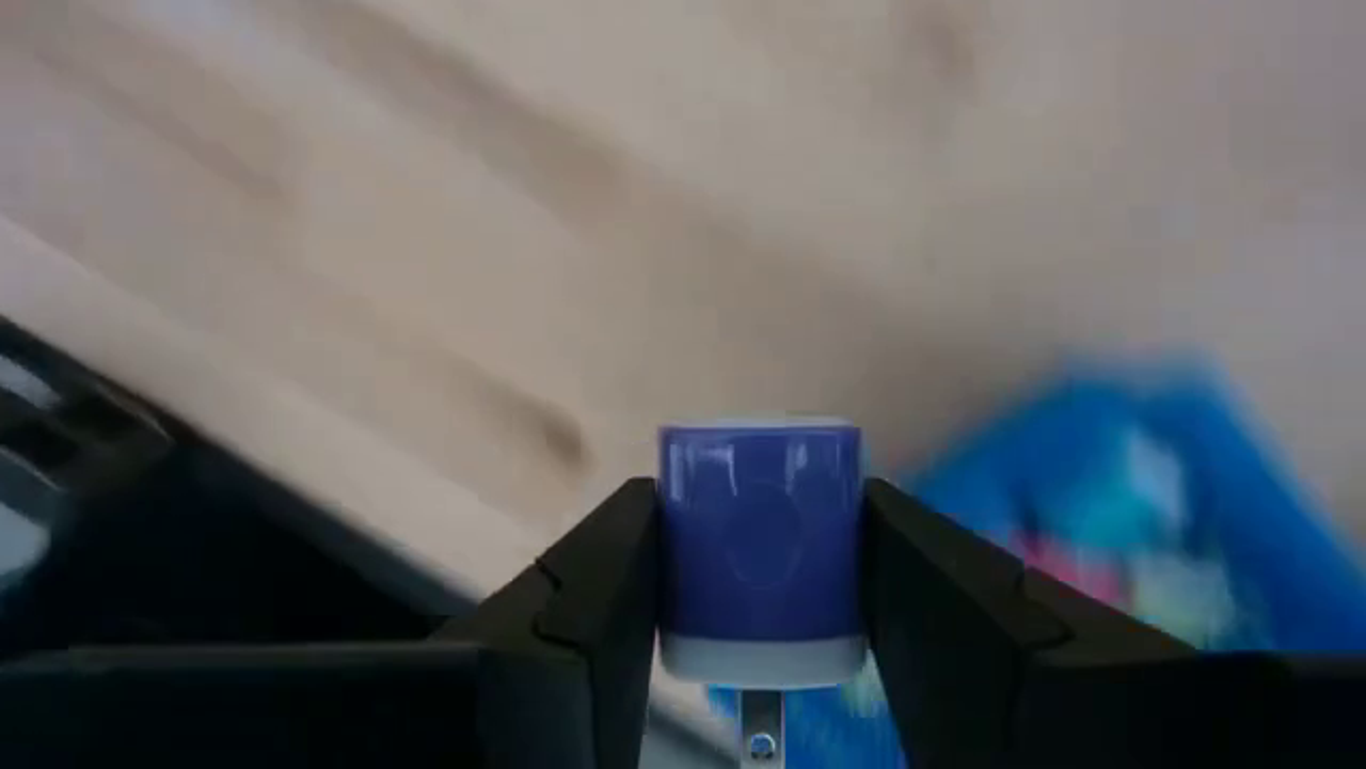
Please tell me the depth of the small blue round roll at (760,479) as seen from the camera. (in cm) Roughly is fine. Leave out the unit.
9

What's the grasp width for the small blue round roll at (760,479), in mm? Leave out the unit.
25

